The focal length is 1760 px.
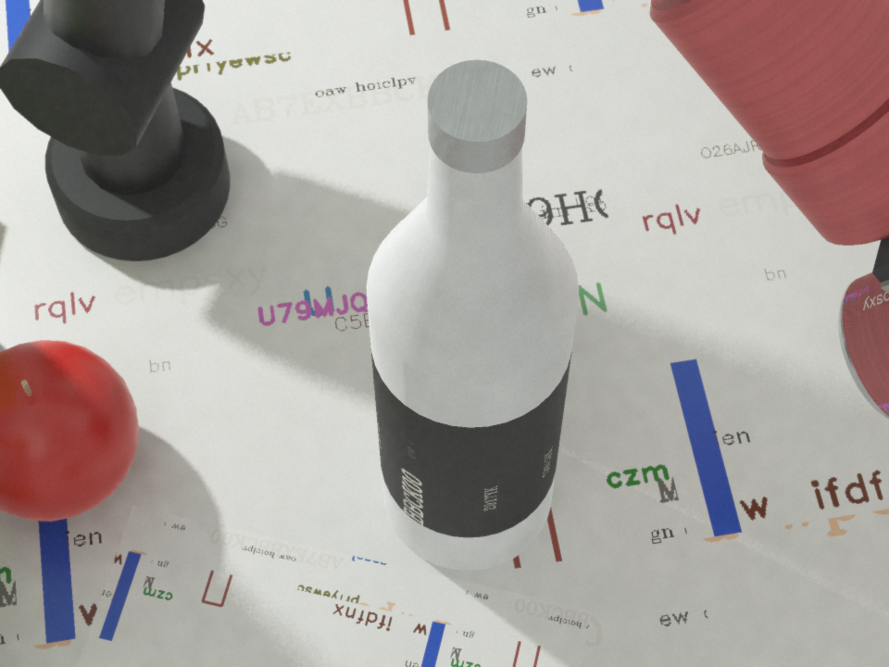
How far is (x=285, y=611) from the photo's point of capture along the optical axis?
0.767m

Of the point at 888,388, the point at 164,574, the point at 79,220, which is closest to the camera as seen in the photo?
the point at 888,388

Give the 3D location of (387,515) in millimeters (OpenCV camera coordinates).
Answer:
(-25, 81, 787)

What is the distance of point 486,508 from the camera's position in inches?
28.09

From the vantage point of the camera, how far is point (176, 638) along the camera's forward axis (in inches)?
29.99

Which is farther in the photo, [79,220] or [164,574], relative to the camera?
[79,220]

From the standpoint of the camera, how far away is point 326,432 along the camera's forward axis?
80.8 cm

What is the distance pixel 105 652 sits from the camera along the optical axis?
75.9 centimetres

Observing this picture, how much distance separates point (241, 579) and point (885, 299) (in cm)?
30.1

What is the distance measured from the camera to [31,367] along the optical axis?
2.441ft

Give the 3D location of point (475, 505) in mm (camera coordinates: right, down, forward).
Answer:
(13, 69, 710)

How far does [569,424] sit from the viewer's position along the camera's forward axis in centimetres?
80.9

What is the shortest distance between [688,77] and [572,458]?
0.730ft

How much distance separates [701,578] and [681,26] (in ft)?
0.883

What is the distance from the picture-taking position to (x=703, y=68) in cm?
62.8

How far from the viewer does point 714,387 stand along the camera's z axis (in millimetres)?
818

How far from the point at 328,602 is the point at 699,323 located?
22.0 cm

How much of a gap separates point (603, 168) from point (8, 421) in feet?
1.048

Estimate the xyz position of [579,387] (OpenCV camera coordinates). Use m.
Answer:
(0.063, 0.025, 0.818)

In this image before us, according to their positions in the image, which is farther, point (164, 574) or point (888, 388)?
point (164, 574)

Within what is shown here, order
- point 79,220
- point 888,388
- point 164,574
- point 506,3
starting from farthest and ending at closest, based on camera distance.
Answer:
point 506,3 > point 79,220 > point 164,574 > point 888,388

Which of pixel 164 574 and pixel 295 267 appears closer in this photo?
pixel 164 574

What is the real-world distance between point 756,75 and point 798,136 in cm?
2.9
